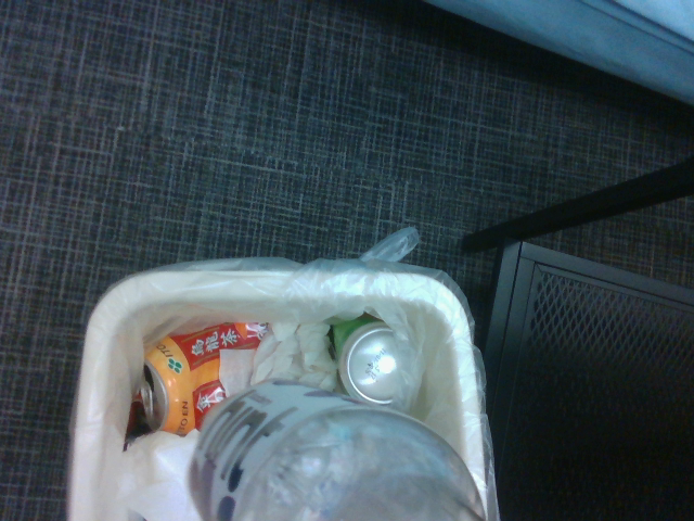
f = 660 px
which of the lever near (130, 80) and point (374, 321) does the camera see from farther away I can't see the lever here.
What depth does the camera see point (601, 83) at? I'd estimate 86.4 centimetres.
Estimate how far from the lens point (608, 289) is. Somewhere near 70.5 centimetres.
